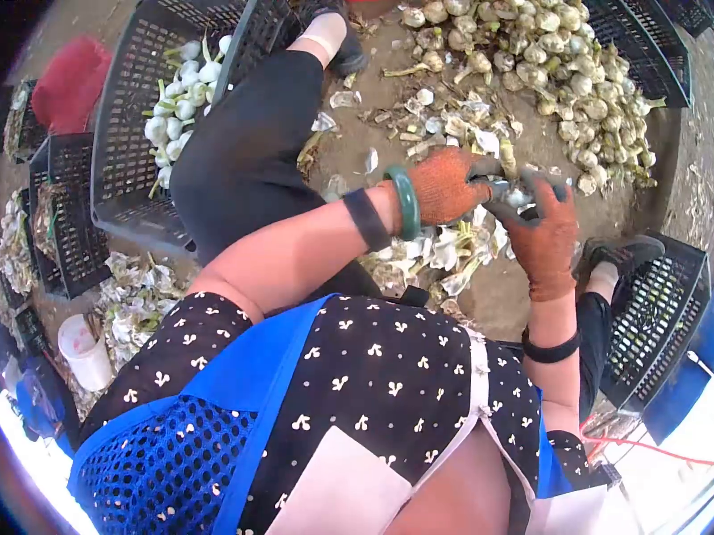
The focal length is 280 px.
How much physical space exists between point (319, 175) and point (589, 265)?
2.335ft

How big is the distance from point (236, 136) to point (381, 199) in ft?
0.575

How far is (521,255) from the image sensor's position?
0.256m

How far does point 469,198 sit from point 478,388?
16.2 centimetres

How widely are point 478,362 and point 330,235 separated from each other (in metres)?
0.159

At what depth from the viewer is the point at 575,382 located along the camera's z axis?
23.4 centimetres

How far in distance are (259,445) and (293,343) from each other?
2.60 inches

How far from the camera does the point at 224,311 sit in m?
0.189

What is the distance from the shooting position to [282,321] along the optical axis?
0.596 ft

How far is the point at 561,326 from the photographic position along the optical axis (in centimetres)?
24.2

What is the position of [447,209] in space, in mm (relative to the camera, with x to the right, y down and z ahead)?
(78, -50, 225)

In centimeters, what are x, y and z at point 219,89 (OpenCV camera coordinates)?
(-17.7, -21.5, 25.4)

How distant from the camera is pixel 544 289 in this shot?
24.3 cm

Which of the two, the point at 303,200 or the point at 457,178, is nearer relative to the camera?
the point at 457,178

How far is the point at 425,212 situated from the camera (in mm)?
226

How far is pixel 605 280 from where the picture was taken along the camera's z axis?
449 mm

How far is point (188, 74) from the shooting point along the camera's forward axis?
14.47 inches

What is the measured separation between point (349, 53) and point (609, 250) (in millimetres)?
741

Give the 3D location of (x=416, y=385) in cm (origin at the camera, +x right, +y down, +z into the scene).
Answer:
(3.4, 7.1, 15.0)
